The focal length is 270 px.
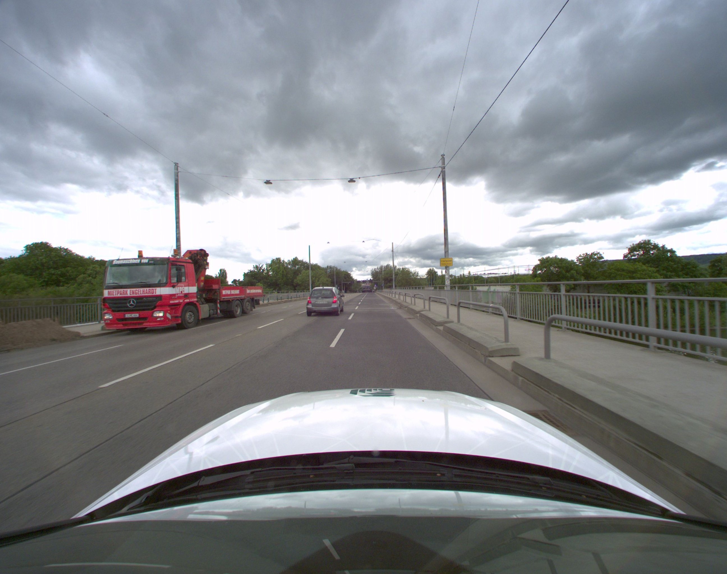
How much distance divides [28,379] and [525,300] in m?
12.2

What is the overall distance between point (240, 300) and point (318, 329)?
344 inches

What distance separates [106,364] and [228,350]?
2244 millimetres

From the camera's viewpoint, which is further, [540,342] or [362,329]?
[362,329]

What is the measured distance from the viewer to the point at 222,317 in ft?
52.3

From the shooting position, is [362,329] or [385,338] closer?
[385,338]

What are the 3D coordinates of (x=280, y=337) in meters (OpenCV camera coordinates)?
(-2.67, 1.56, 8.26)

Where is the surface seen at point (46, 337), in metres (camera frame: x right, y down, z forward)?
(-10.41, 1.66, 8.79)

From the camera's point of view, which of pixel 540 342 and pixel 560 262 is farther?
pixel 560 262

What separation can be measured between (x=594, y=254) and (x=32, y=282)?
14814cm

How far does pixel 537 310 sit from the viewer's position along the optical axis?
28.0ft

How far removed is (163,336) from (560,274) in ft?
264

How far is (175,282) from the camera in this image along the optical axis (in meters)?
10.7

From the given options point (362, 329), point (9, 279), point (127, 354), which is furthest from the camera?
point (9, 279)

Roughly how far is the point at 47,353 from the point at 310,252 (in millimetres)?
58272

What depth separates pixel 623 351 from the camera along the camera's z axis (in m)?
5.02

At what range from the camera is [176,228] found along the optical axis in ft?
65.0

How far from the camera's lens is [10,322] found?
1016cm

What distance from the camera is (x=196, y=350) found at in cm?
654

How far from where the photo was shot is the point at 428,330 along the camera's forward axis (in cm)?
911

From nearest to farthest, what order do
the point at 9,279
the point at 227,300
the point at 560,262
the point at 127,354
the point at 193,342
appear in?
the point at 127,354 → the point at 193,342 → the point at 227,300 → the point at 560,262 → the point at 9,279

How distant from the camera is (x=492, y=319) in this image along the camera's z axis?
1005cm

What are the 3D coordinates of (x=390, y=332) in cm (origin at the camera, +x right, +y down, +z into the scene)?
(74, 154, 901)
